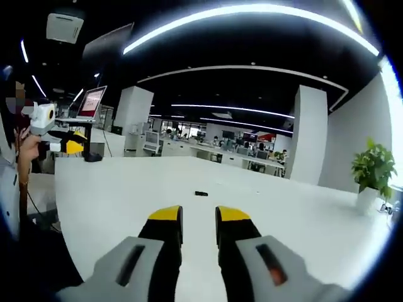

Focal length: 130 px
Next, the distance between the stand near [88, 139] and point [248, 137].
approx. 4.918 metres
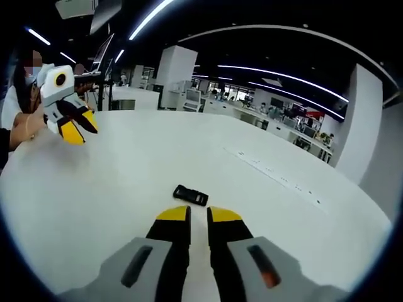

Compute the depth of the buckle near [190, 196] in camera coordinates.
approx. 0.153 metres
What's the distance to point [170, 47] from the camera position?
approx. 3.812 metres
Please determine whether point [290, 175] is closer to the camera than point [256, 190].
no
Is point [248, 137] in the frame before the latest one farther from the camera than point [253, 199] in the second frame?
yes
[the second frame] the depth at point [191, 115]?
approx. 0.654 metres
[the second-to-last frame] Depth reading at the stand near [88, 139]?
approx. 0.751 metres
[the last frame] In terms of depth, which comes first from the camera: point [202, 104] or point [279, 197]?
point [279, 197]
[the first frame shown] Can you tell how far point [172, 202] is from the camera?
approx. 0.340 metres
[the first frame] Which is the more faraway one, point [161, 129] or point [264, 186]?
point [161, 129]
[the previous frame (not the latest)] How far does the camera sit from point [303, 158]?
approx. 2.189 metres
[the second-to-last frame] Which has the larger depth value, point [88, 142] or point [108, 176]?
point [88, 142]
